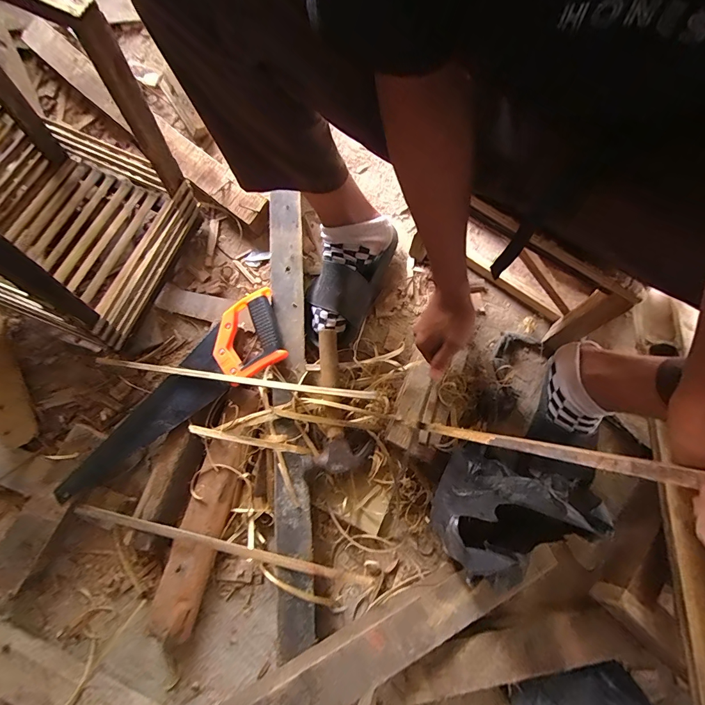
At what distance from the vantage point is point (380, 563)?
0.581 metres

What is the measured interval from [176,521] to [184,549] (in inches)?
1.83

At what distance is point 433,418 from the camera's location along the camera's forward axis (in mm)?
565

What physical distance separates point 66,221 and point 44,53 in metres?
0.434

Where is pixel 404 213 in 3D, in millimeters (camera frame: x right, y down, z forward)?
(105, -279, 748)

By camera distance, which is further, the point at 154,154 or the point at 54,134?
the point at 54,134

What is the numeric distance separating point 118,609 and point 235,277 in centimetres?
57.2

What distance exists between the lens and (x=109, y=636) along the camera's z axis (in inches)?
22.02

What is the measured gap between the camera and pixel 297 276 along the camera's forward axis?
0.646 metres

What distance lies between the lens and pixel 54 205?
2.179 feet

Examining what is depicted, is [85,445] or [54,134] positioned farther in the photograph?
[54,134]

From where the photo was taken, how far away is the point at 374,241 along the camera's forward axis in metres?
0.631

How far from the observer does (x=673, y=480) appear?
0.724 ft

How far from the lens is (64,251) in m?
0.648

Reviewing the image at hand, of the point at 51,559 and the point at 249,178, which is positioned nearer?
the point at 249,178

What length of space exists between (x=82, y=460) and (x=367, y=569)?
18.60 inches

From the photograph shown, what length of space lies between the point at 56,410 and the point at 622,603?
907 millimetres

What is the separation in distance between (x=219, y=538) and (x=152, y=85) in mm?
946

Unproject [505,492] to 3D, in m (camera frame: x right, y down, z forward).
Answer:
(0.189, 0.173, 0.458)

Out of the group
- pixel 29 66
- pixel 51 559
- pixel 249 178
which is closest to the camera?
pixel 249 178

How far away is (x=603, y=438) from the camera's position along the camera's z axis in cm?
64.4

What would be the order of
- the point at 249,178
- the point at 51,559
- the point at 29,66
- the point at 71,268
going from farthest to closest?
1. the point at 29,66
2. the point at 71,268
3. the point at 51,559
4. the point at 249,178

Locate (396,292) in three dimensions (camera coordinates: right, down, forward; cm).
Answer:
(8.3, -11.4, 70.4)
